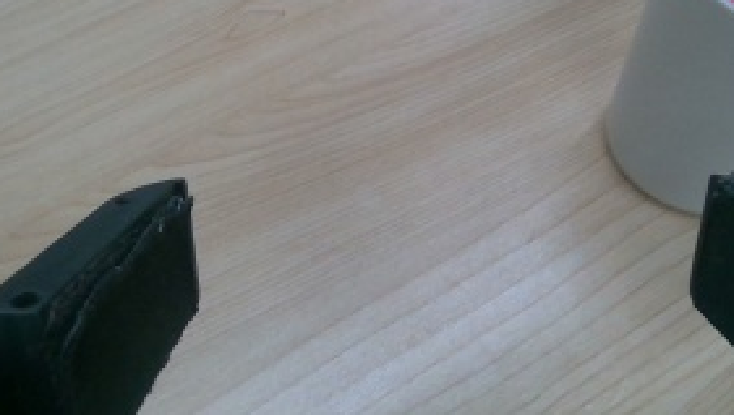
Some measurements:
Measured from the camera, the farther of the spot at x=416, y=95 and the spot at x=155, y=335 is the spot at x=416, y=95.
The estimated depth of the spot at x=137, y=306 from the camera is 3.0 in.
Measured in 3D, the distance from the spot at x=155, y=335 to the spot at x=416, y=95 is 7.3 in.
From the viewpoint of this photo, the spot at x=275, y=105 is 9.9 in away.
